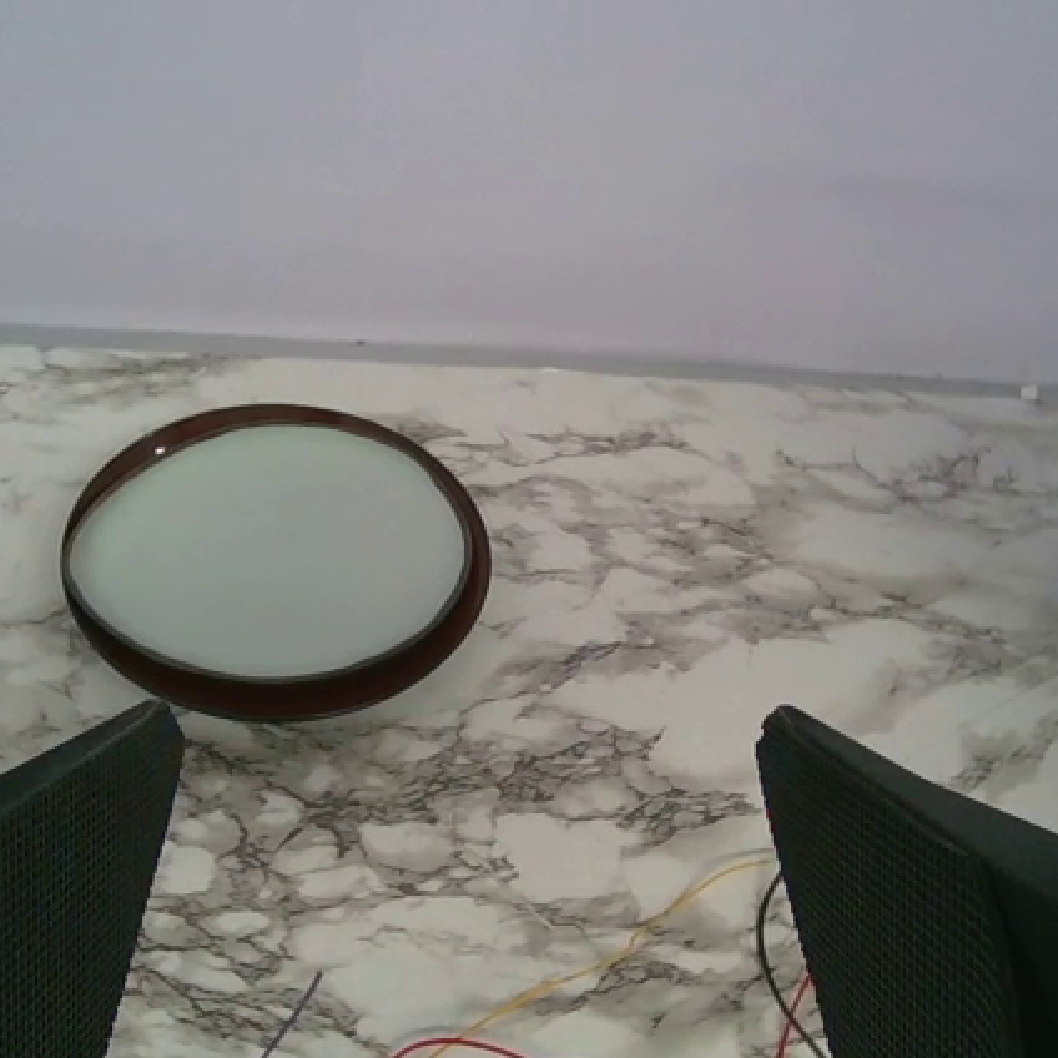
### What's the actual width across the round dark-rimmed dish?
202 mm

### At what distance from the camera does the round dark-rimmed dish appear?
427 mm

